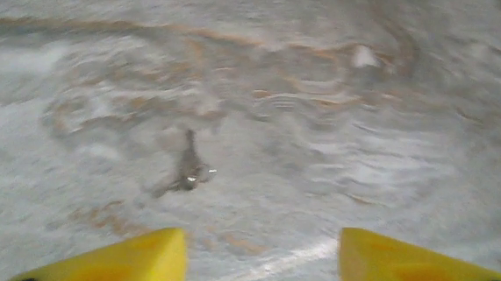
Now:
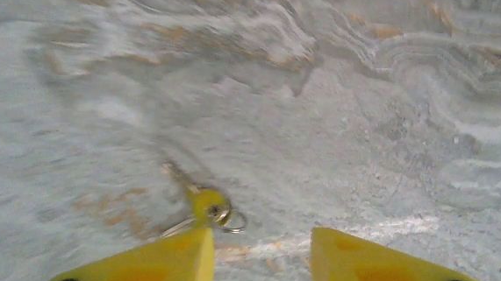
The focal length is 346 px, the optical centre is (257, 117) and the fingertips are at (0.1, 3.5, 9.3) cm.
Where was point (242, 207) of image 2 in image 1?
[185, 206]
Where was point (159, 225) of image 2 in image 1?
[132, 224]
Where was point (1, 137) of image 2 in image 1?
[21, 175]
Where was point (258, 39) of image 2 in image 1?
[189, 102]
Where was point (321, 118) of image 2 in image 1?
[229, 146]
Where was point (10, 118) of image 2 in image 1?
[28, 162]
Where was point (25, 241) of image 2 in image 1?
[38, 246]
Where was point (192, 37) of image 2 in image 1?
[148, 103]
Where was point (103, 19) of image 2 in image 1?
[91, 96]
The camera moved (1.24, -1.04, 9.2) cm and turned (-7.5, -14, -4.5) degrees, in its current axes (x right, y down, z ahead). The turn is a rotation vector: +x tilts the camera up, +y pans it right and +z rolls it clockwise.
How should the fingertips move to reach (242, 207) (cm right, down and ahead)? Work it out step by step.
In image 1: (185, 206)
Lens distortion: small
Without the rotation = (185, 206) rotated by (7.5, 14, 4.5) degrees = (267, 155)
Shift in y = 155 - 207 = -52 px
Pixels from centre = 155 - 117 = 38 px
Depth = (focal length * move down - pixels from centre * move ahead) / shift = (346 * (-1.04) - 38 * 9.2) / (-52) = (-359.84 - 349.6) / (-52) = -709.44 / (-52) = 13.6 cm
Right of the camera = (x - centre x) * depth / focal length = (242 - 257) * 13.6 / 346 = -0.6 cm
Down from the camera = (y - centre y) * depth / focal length = (207 - 117) * 13.6 / 346 = 3.5 cm
Offset = (right, down, depth) - fingertips = (-0.6, 3.5, 13.6) - (0.1, 3.5, 9.3) = (-0.7, 0.0, 4.3) cm
Is that point where the fingertips would close? no
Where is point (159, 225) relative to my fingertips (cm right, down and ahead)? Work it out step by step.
In image 1: (132, 224)
Lens distortion: small
Without the rotation = (132, 224) rotated by (7.5, 14, 4.5) degrees = (218, 165)
Shift in y = 165 - 225 = -60 px
Pixels from centre = 165 - 117 = 48 px
Depth = (focal length * move down - pixels from centre * move ahead) / shift = (346 * (-1.04) - 48 * 9.2) / (-60) = (-359.84 - 441.6) / (-60) = -801.44 / (-60) = 13.4 cm
Right of the camera = (x - centre x) * depth / focal length = (159 - 257) * 13.4 / 346 = -3.8 cm
Down from the camera = (y - centre y) * depth / focal length = (225 - 117) * 13.4 / 346 = 4.2 cm
Offset = (right, down, depth) - fingertips = (-3.8, 4.2, 13.4) - (0.1, 3.5, 9.3) = (-3.9, 0.7, 4.1) cm
Is that point where the fingertips would close? no
